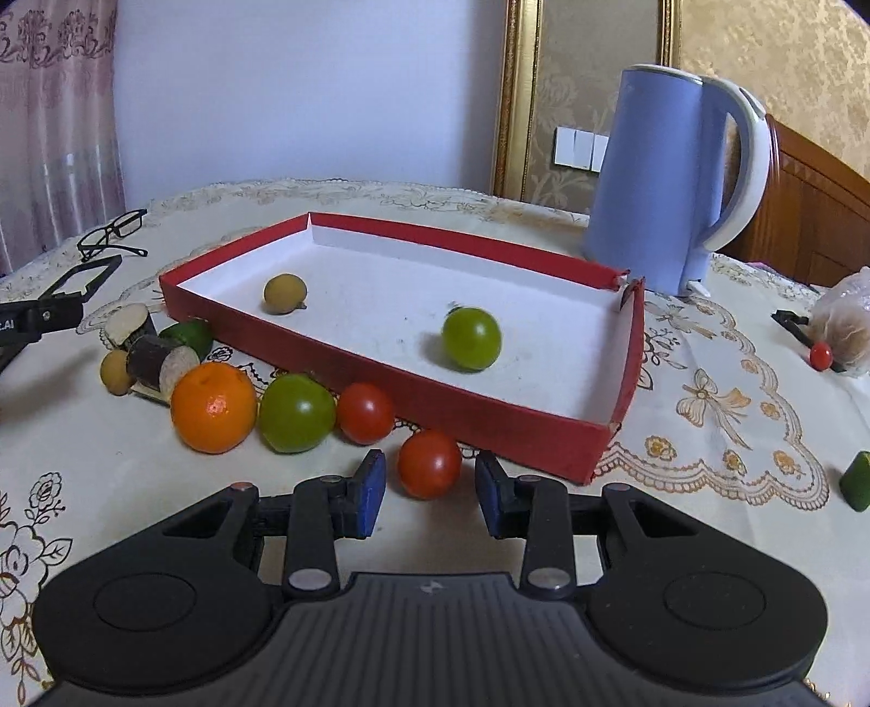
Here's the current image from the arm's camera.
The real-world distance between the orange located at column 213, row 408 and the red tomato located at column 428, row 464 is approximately 97 mm.
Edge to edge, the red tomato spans 25 mm.
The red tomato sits 141 mm from the camera.
